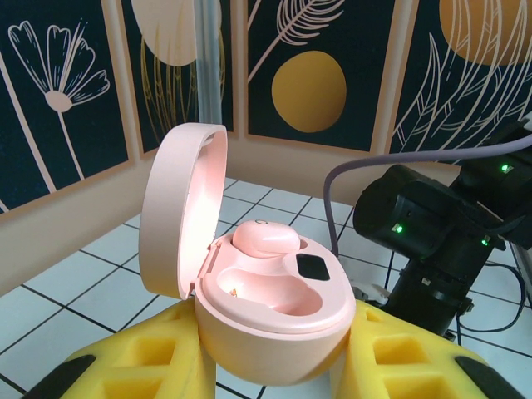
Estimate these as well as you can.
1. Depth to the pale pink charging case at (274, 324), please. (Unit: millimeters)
Relative to the camera, the pale pink charging case at (274, 324) sits at a depth of 67 millimeters.
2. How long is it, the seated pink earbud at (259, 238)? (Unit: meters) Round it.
The overall length of the seated pink earbud at (259, 238) works out to 0.02 meters.
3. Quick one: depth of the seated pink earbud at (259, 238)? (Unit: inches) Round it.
The camera is separated from the seated pink earbud at (259, 238) by 4 inches.
